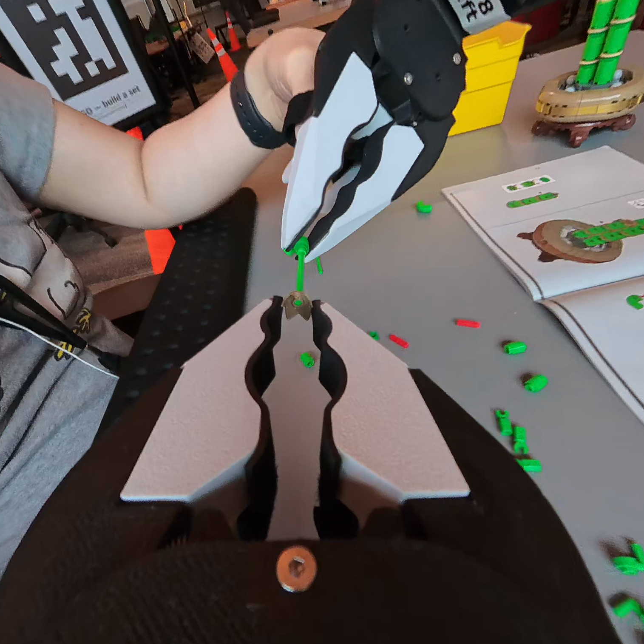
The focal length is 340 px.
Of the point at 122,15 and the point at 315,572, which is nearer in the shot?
the point at 315,572

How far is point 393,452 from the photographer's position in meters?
0.07

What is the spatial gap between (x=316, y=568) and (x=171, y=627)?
0.067ft

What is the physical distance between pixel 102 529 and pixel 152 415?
0.085 ft

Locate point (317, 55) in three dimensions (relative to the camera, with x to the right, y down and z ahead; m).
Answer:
(-0.003, -0.134, 0.177)

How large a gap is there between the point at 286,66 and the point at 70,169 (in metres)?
0.25

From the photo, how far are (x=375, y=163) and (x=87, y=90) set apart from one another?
2.606ft

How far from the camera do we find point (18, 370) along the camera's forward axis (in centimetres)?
23.3

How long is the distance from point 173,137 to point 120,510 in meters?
0.38

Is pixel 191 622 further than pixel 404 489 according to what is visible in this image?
No

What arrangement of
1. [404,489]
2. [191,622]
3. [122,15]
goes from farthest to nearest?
[122,15] → [404,489] → [191,622]

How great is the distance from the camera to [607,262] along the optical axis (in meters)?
0.27

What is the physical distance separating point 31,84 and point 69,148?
0.06 metres

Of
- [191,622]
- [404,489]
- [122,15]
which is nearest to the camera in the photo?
[191,622]

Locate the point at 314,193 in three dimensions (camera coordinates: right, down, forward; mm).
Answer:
(-4, -64, 175)

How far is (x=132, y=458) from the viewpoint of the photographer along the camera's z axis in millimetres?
68

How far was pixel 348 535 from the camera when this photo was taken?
179 millimetres

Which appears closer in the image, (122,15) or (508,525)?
(508,525)

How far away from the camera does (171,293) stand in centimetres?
33.6

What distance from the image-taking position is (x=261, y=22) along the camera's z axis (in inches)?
68.36

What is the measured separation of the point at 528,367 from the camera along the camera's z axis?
229mm

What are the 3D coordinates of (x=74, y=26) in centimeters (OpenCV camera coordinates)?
(-46.4, -54.8, 62.8)

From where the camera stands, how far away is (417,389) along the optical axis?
3.50 inches
